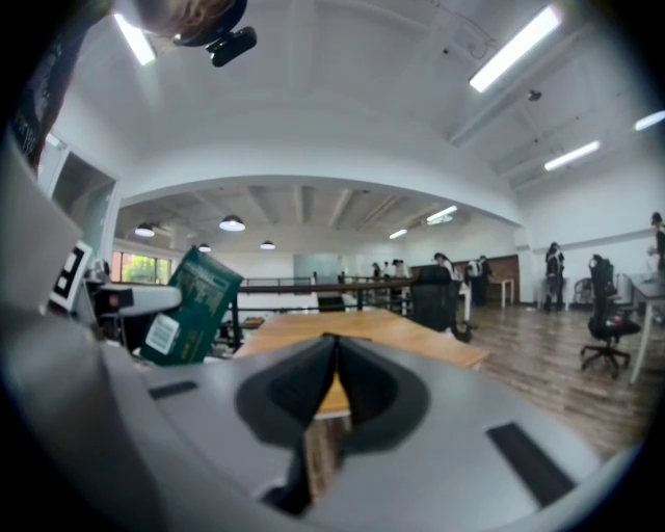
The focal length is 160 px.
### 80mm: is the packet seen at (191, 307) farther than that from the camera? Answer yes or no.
Yes

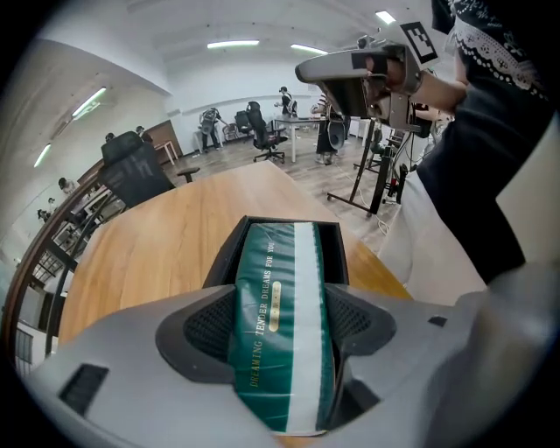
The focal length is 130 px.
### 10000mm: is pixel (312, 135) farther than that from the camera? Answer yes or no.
No

